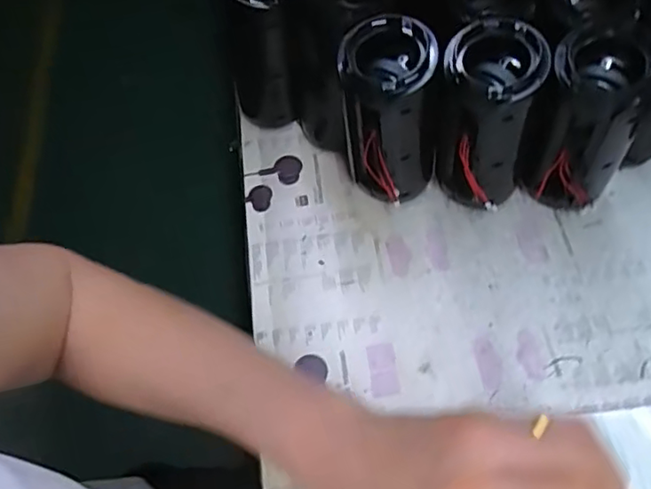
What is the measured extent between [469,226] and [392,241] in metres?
0.06

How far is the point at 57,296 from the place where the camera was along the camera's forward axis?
369mm

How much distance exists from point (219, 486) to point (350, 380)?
248mm

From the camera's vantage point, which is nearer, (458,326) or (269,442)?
(269,442)

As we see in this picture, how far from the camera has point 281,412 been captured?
33.7cm

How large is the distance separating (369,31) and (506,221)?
0.19 meters

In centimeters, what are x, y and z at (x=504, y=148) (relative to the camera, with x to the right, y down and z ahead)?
(11.8, -6.3, 39.2)

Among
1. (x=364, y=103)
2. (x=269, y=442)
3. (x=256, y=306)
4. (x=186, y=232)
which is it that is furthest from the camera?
(x=186, y=232)

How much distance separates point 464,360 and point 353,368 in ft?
0.25

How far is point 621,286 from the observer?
0.43 m

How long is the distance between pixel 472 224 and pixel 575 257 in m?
0.08

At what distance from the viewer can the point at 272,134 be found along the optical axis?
1.750 ft

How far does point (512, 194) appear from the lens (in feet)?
1.55

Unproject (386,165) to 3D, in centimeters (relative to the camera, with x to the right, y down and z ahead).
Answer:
(4.4, -5.7, 43.2)

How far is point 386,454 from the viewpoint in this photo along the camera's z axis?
0.29 m

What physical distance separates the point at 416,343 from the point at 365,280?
0.06m

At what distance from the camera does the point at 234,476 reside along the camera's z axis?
1.908 ft

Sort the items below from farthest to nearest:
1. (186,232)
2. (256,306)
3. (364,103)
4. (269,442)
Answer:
(186,232), (256,306), (364,103), (269,442)

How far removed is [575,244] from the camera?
0.46 m

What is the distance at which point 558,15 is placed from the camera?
40.5 centimetres

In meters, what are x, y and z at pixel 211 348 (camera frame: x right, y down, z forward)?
(-0.067, 0.062, 0.358)

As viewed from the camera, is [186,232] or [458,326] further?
[186,232]

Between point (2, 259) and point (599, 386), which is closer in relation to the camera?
point (2, 259)
